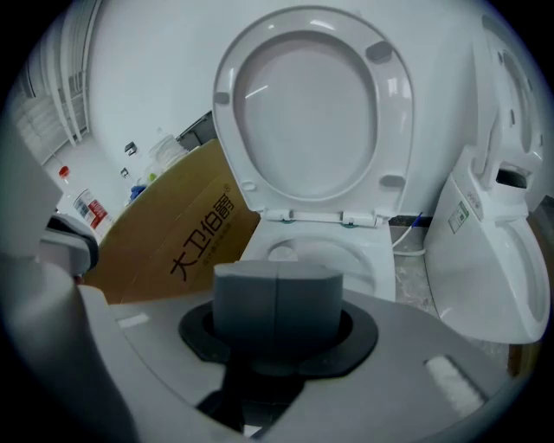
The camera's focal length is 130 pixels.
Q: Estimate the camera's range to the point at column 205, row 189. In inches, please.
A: The depth is 16 inches.
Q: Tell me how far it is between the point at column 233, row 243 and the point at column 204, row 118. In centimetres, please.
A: I'd say 50 centimetres.
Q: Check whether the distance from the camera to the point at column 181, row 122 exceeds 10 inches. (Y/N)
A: Y.
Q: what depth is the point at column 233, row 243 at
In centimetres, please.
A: Estimated at 53 centimetres.
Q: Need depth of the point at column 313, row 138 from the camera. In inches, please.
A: Roughly 8 inches from the viewpoint.
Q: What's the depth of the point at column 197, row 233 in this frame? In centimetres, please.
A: It's 39 centimetres away.
